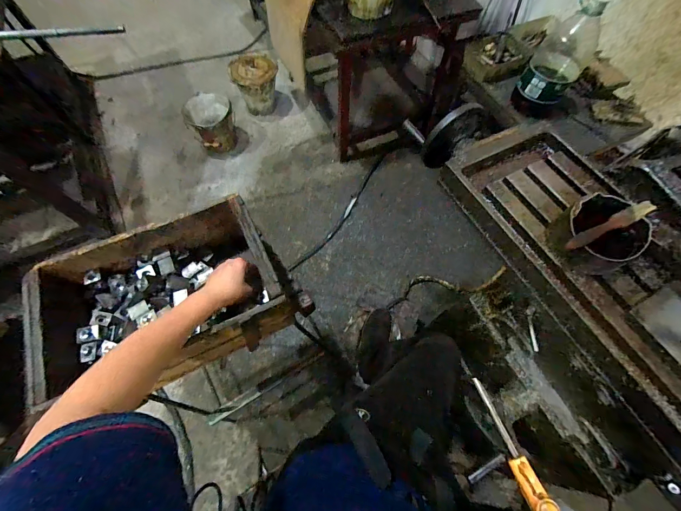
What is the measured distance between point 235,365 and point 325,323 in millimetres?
393

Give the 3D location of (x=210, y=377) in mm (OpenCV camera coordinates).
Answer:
(-508, 476, 1182)

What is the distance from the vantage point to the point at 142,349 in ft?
1.12

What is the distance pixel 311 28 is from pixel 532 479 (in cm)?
151.6

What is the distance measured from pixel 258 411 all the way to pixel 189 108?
5.084 feet

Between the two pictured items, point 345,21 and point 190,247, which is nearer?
point 190,247

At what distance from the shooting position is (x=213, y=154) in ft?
5.65

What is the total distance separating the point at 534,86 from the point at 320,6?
865 mm

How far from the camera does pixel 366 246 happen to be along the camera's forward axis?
1463 mm

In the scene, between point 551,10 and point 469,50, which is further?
point 551,10

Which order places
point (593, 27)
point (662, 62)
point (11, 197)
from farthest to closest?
point (11, 197)
point (662, 62)
point (593, 27)

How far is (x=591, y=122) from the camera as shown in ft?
4.08

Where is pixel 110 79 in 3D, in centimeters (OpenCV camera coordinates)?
(-164.0, -125.0, 214.8)

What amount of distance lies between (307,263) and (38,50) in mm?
1832

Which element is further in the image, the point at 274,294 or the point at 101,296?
the point at 101,296

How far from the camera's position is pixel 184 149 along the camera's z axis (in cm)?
175.7

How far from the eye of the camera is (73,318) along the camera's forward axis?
21.00 inches

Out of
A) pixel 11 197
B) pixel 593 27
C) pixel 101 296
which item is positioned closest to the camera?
pixel 101 296

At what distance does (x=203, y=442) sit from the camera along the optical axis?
3.620 ft

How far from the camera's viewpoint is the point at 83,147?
5.475ft

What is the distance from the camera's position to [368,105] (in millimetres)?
1817

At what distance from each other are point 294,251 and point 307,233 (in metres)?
0.12

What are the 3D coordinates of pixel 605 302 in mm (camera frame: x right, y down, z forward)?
(387, 68, 441)
